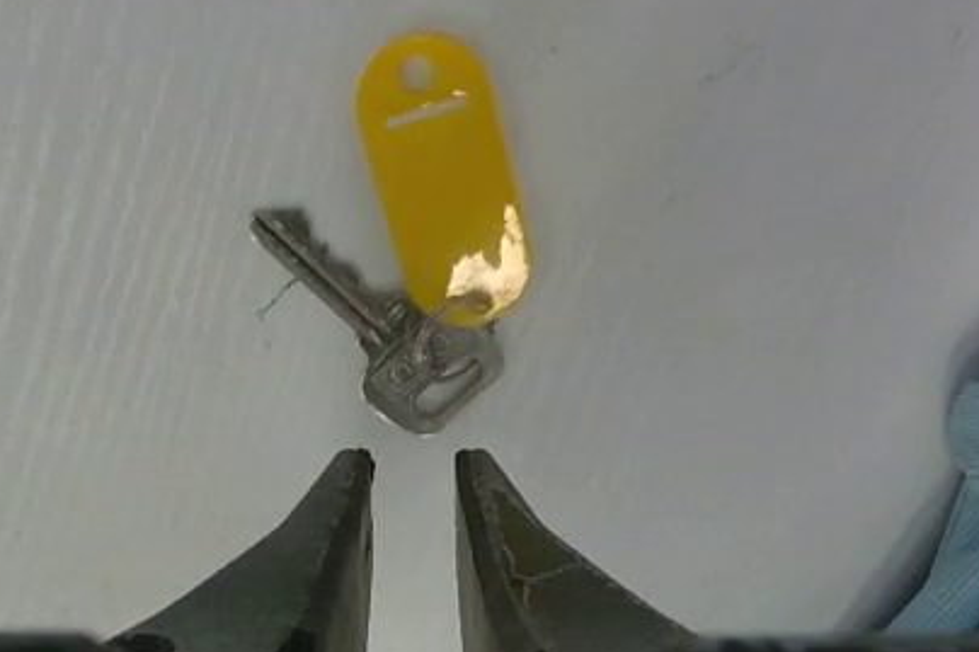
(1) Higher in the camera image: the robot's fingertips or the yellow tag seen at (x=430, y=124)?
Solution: The yellow tag seen at (x=430, y=124).
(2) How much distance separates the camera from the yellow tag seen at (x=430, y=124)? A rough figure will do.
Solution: 15 centimetres.
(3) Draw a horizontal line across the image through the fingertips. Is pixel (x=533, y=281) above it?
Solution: Yes.
